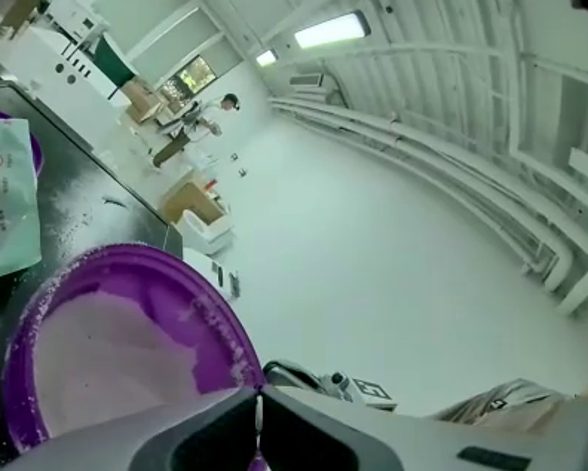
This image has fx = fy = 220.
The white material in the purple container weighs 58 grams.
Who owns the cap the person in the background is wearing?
I can't tell from the picture.
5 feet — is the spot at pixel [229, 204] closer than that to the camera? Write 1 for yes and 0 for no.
0
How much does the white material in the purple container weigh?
58 grams.
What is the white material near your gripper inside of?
It is inside the round purple container.
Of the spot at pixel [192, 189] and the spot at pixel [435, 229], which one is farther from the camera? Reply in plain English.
Of the spot at pixel [435, 229] and the spot at pixel [192, 189], the one sitting further away is the spot at pixel [192, 189].
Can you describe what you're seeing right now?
I see a tilted view of a large white-walled workspace with pipes along the wall, a purple container of white material on a dark table in front of my gripper, and a person standing in the background.
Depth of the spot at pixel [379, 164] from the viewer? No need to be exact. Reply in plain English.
The distance between the lens and the spot at pixel [379, 164] is 8 feet.
